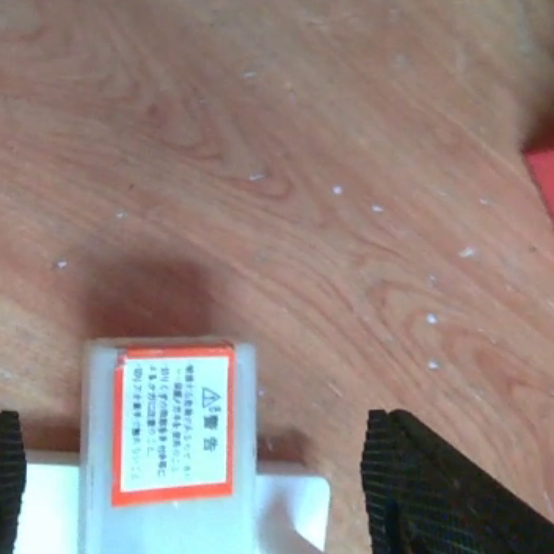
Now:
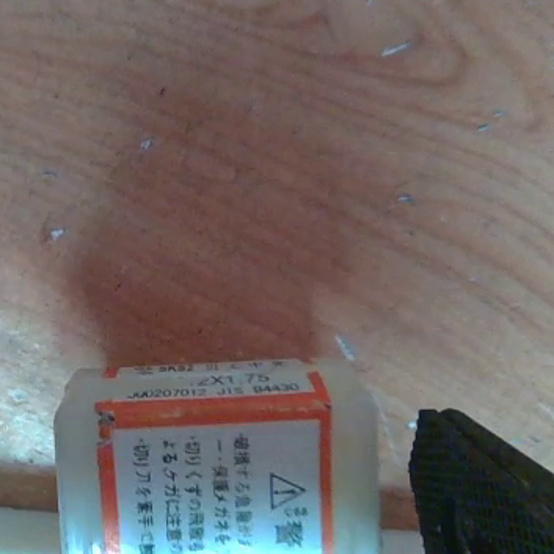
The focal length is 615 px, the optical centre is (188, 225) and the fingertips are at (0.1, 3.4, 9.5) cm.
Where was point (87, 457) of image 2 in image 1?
[107, 376]
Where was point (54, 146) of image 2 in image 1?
[65, 211]
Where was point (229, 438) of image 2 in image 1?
[184, 366]
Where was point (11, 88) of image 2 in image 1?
[43, 174]
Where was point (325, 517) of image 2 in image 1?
[229, 413]
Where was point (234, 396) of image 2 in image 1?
[185, 345]
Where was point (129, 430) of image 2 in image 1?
[133, 360]
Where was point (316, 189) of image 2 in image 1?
[212, 249]
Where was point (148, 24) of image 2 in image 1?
[127, 147]
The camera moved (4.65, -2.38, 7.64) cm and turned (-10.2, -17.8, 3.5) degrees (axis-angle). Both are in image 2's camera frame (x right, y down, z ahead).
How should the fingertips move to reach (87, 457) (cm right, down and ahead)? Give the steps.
Match in image 1: (107, 376)
Lens distortion: small
With the camera's turn undone = (107, 376) rotated by (10.2, 17.8, -3.5) degrees = (306, 262)
Disparity in x = 306 - 87 = 219 px
Pixels from centre = 306 - 188 = 118 px
Depth = (focal length * move right - pixels from centre * move ahead) / disparity = (615 * 4.65 - 118 * 7.64) / 219 = (2859.75 - 901.52) / 219 = 1958.23 / 219 = 8.9 cm
Right of the camera = (x - centre x) * depth / focal length = (87 - 188) * 8.9 / 615 = -1.5 cm
Down from the camera = (y - centre y) * depth / focal length = (457 - 225) * 8.9 / 615 = 3.4 cm
From the fingertips = (right, down, depth) - fingertips = (-1.5, 3.4, 8.9) - (0.1, 3.4, 9.5) = (-1.6, 0.0, -0.6) cm
Between the fingers? yes
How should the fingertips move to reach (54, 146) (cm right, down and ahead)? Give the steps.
Match in image 1: (65, 211)
Lens distortion: small
With the camera's turn undone = (65, 211) rotated by (10.2, 17.8, -3.5) degrees = (254, 102)
Disparity in x = 254 - 54 = 200 px
Pixels from centre = 254 - 188 = 66 px
Depth = (focal length * move right - pixels from centre * move ahead) / disparity = (615 * 4.65 - 66 * 7.64) / 200 = (2859.75 - 504.24) / 200 = 2355.51 / 200 = 11.8 cm
Right of the camera = (x - centre x) * depth / focal length = (54 - 188) * 11.8 / 615 = -2.6 cm
Down from the camera = (y - centre y) * depth / focal length = (146 - 225) * 11.8 / 615 = -1.5 cm
From the fingertips = (right, down, depth) - fingertips = (-2.6, -1.5, 11.8) - (0.1, 3.4, 9.5) = (-2.7, -4.9, 2.3) cm
Between the fingers? no
